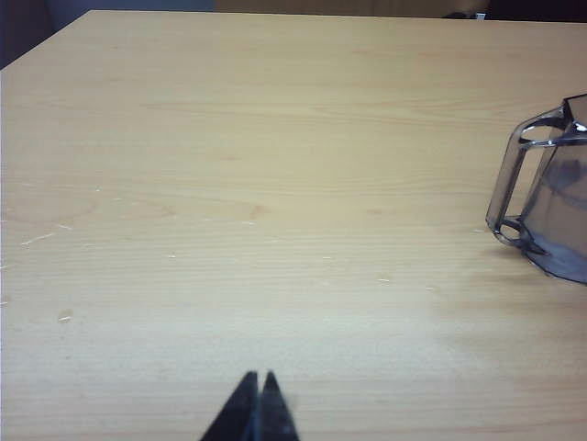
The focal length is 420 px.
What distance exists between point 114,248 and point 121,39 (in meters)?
0.524

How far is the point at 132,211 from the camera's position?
332 mm

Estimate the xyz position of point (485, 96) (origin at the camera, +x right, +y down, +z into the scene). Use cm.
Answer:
(23.2, -15.8, 52.7)

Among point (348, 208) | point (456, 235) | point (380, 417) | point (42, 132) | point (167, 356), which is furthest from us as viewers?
point (42, 132)

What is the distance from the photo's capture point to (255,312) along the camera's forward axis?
0.256m

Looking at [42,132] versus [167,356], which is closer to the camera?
[167,356]

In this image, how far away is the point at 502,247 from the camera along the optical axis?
30.6cm

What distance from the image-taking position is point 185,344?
0.782ft

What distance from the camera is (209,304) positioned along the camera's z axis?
0.854 ft

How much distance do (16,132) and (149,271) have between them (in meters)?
0.271

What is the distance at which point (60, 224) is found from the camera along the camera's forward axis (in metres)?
0.318

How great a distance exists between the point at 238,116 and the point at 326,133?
10.5cm

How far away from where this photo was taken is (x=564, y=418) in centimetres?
20.9

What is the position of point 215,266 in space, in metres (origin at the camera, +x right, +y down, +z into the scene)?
(-0.059, 0.031, 0.286)

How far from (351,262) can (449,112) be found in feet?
0.937

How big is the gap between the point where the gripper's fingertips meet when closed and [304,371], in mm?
139

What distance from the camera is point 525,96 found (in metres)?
0.527

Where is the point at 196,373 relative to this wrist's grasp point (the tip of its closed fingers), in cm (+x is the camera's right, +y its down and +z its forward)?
(-4.7, 4.3, 12.9)

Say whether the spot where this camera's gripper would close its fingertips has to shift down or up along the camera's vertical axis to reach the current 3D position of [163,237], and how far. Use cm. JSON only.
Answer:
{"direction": "up", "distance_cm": 2.6}

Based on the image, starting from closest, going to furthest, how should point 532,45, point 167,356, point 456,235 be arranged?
point 167,356
point 456,235
point 532,45

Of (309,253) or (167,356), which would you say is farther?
(309,253)

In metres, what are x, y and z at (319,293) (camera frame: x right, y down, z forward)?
(0.012, 0.046, 0.269)

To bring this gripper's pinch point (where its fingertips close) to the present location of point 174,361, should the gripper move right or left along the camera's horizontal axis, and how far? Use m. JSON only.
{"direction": "left", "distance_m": 0.060}

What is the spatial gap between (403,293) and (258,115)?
28.7 cm

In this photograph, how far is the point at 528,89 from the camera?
54.6 cm

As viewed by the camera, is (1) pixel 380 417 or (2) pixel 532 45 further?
(2) pixel 532 45

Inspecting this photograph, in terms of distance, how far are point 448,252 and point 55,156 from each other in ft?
1.180
